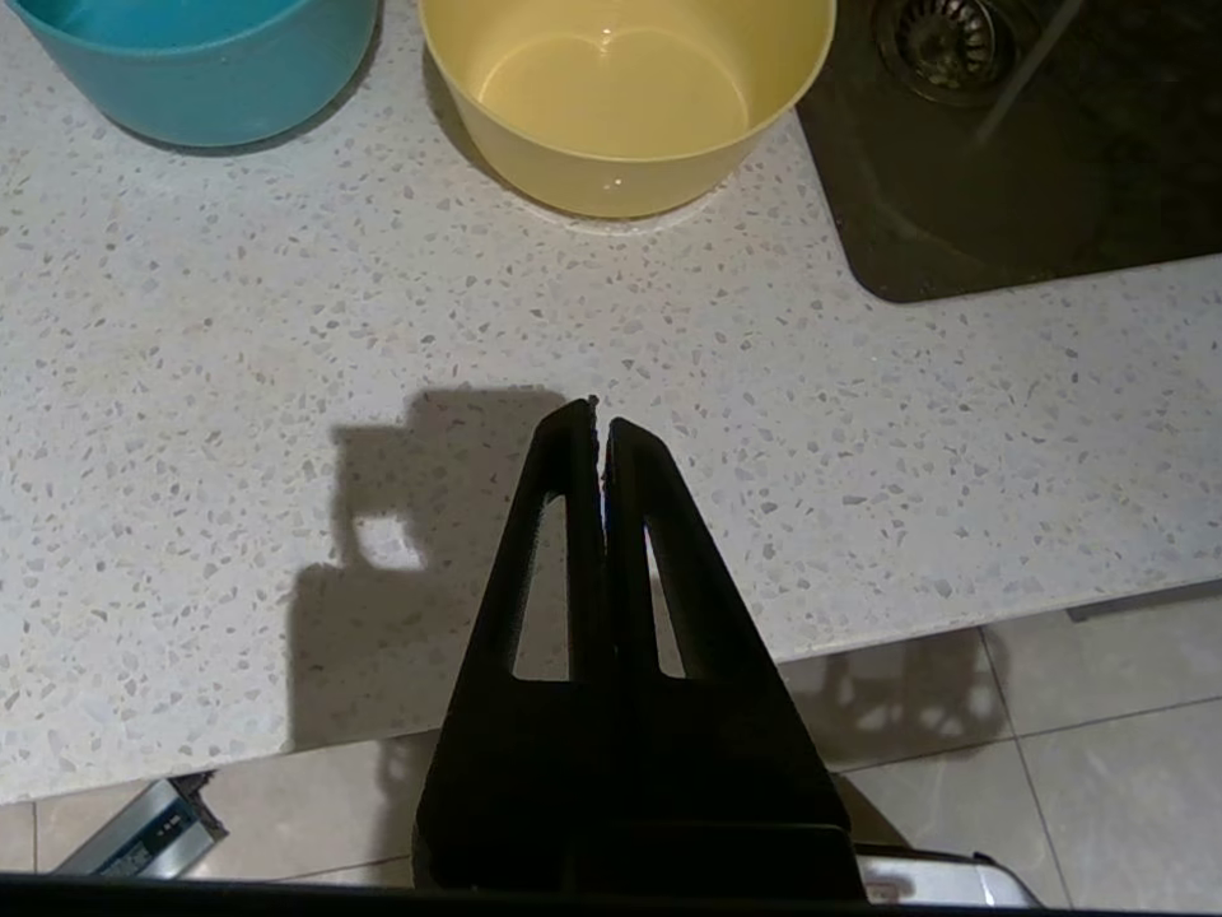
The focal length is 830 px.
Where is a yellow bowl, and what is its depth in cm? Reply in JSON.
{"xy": [619, 93], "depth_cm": 29.8}
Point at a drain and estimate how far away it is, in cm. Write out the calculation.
Position in the image: (947, 40)
Opposite edges: (881, 53), (1017, 53)
Size in pixels = 1017 - 881 = 136 px
Physical size ~ 5.4 cm
Depth = focal length * physical size / size in pixels = 830 * 5.4 / 136 = 33.0 cm
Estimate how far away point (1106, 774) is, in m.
0.975
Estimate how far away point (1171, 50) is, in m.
0.319
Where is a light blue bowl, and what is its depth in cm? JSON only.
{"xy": [211, 71], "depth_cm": 24.2}
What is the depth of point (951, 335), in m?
0.275
